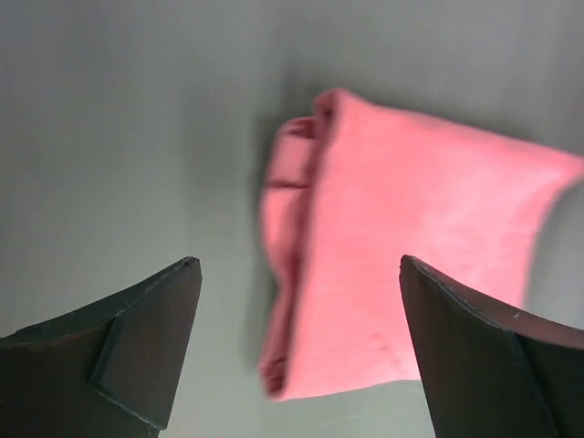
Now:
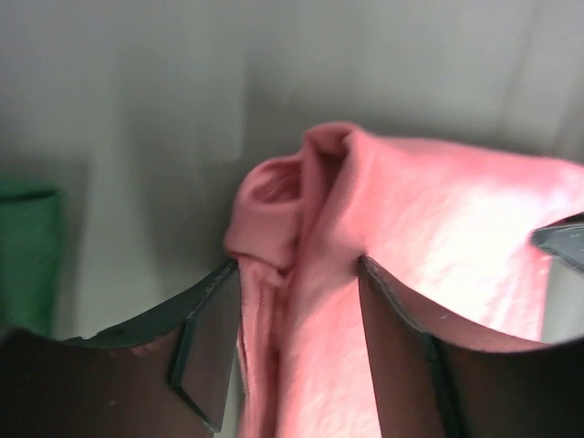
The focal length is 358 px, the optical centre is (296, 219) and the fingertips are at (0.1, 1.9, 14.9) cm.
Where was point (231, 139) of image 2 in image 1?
[272, 103]
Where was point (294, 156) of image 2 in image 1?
[312, 116]
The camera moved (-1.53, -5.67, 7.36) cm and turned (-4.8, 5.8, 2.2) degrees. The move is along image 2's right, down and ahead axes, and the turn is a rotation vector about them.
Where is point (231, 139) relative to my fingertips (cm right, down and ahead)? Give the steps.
Same point in image 1: (272, 103)
Lens distortion: small
Corrected for the turn = (272, 103) rotated by (4.8, -5.8, -2.2) degrees = (229, 69)
Parallax in y = 69 - 139 = -70 px
Pixels from centre = 69 - 219 = -150 px
Depth = (focal length * move down - pixels from centre * move ahead) / parallax = (358 * (-5.67) - (-150) * 7.36) / (-70) = (-2029.86 - (-1104)) / (-70) = -925.86 / (-70) = 13.2 cm
Right of the camera = (x - centre x) * depth / focal length = (231 - 296) * 13.2 / 358 = -2.4 cm
Down from the camera = (y - centre y) * depth / focal length = (139 - 219) * 13.2 / 358 = -2.9 cm
Offset = (right, down, depth) - fingertips = (-2.4, -2.9, 13.2) - (0.1, 1.9, 14.9) = (-2.5, -4.8, -1.7) cm
Would the fingertips close on that exact spot? no
